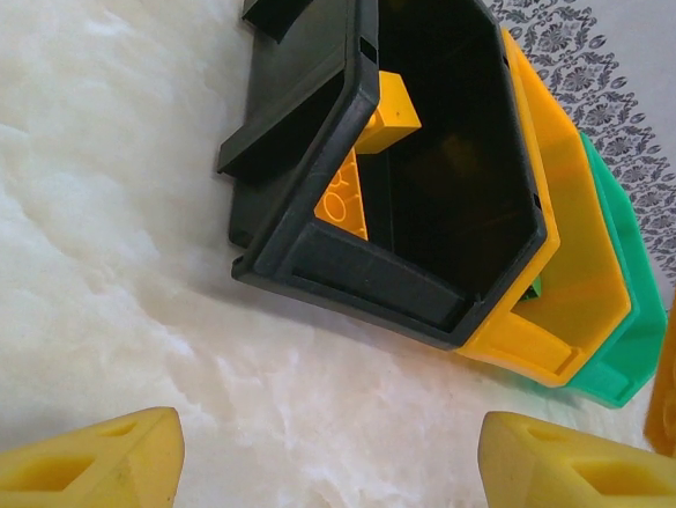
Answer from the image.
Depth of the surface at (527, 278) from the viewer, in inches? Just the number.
8.1

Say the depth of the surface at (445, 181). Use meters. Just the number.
0.240

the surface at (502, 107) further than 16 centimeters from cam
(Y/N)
Y

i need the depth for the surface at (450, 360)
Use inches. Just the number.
10.3

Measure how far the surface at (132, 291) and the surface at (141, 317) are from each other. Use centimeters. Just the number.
0.9

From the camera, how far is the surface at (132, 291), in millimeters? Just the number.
141

